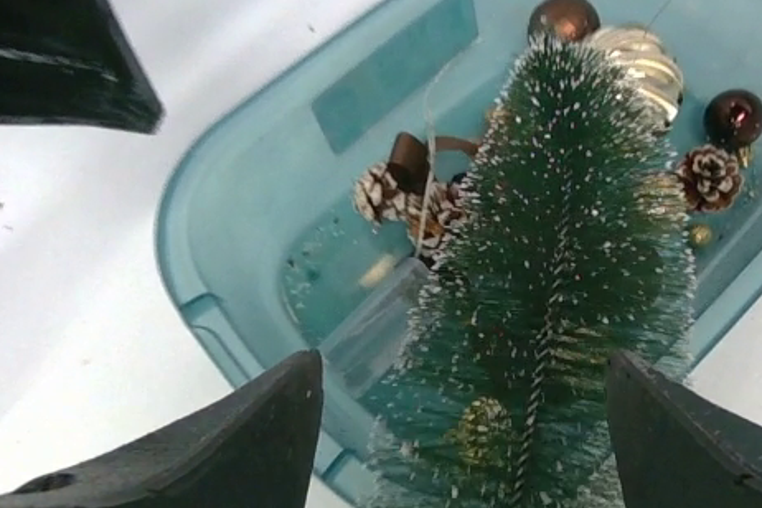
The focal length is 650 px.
Would panning the wrist camera slightly left bring the teal tray @ [266, 249] nearer the image centre? Answer in JSON.
Answer:
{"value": "yes"}
If the gripper closed right now aiming at the gold ball @ [701, 233], on which side of the gripper, from the camera's view, would the gold ball @ [701, 233] be left behind, right or left? Answer in JSON.
Answer:
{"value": "right"}
